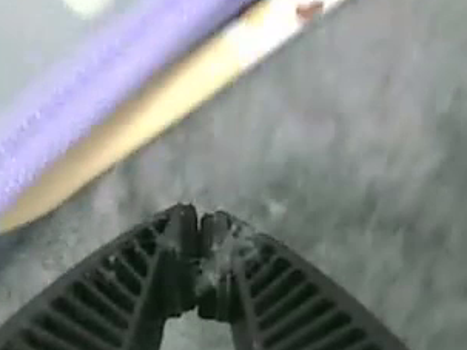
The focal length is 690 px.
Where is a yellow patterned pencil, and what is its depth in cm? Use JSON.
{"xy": [255, 34], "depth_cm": 16.1}
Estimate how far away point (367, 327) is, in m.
0.098
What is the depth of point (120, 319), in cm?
10.2
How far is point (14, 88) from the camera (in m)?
0.158
